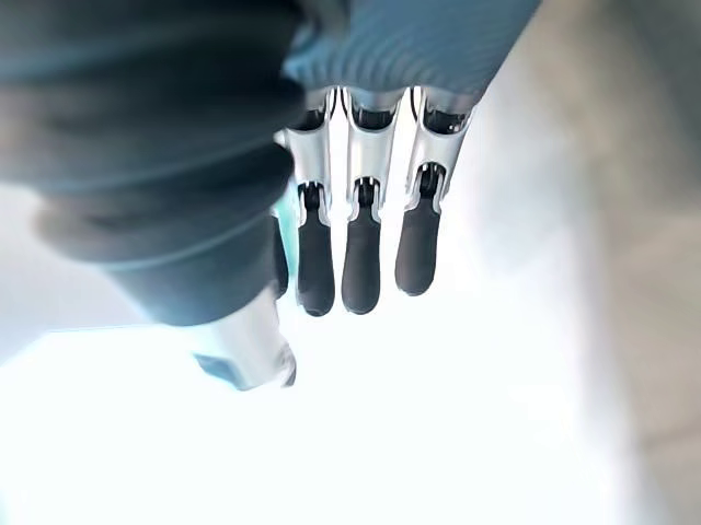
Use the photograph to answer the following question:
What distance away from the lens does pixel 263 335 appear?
94 mm

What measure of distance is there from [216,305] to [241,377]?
0.130 ft

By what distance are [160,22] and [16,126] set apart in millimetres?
27

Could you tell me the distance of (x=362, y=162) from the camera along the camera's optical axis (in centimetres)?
12.8

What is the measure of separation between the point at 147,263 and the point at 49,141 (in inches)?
0.98

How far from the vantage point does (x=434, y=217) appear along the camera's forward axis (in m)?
0.14

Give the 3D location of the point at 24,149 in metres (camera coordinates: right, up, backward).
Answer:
(-0.047, 0.019, -0.048)

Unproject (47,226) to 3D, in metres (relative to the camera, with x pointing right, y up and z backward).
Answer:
(-0.055, 0.009, -0.062)

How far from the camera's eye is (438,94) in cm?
9.9

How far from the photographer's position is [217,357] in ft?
0.30

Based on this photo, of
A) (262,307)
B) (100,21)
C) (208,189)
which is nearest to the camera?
(100,21)

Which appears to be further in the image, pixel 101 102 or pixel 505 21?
pixel 505 21

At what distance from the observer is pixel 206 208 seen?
0.202 feet

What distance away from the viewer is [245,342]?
0.09 meters

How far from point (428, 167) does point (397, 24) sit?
7.4cm

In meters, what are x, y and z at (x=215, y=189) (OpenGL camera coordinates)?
(-0.023, 0.016, -0.061)

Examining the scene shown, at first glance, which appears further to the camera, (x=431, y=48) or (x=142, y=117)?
(x=431, y=48)

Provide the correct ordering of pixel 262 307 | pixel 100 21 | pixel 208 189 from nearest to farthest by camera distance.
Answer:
1. pixel 100 21
2. pixel 208 189
3. pixel 262 307

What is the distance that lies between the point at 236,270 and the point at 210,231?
0.046ft

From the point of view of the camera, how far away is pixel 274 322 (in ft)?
0.33

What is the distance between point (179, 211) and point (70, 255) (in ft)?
0.07

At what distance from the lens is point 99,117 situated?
0.05 metres

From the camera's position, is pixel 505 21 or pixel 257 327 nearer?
pixel 505 21
